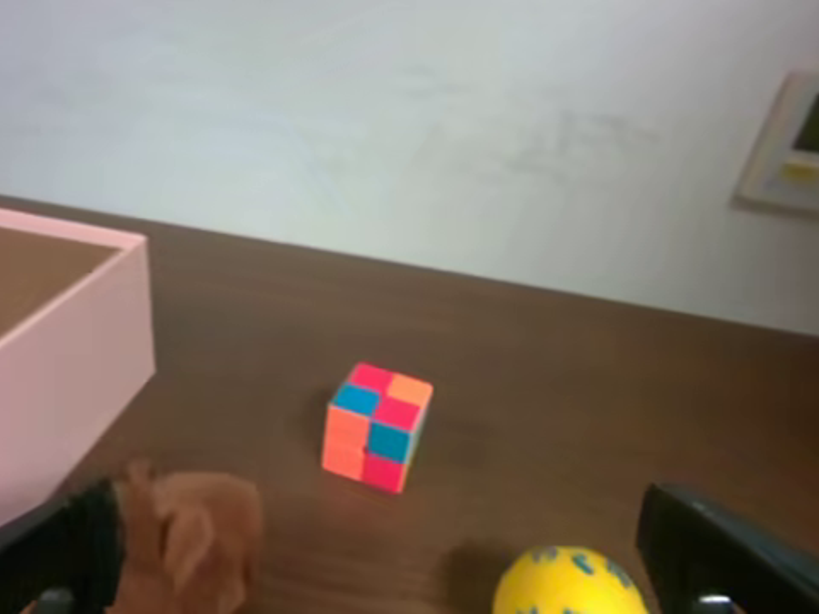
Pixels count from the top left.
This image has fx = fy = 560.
Question: To center the ball near (560, 580) on the gripper's axis, what sideways and vertical motion is required in cm?
Answer: Right 6.8 cm, down 11.9 cm.

Question: how far is the cube near (379, 403) off the gripper centerline, left or right in cm?
Answer: Left 0.6 cm.

Question: From the tips of the fingers, how far forward along the approach axis is the cube near (379, 403) in cm?
Answer: Roughly 19.5 cm.

Question: How far does the hand need to go straight ahead to be even with the ball near (560, 580) in cm?
Answer: Roughly 8.2 cm.

